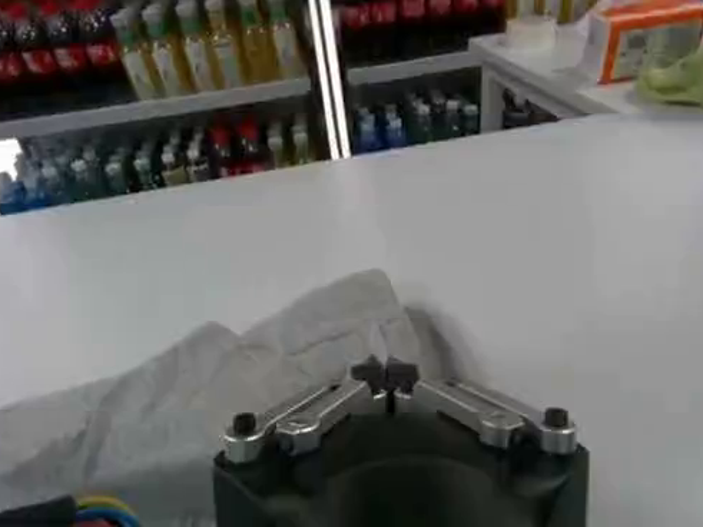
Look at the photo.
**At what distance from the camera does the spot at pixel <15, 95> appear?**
1170mm

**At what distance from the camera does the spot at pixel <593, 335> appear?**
283mm

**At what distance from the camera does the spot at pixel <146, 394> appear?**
273mm

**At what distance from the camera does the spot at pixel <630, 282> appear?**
319mm

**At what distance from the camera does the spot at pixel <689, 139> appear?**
500mm

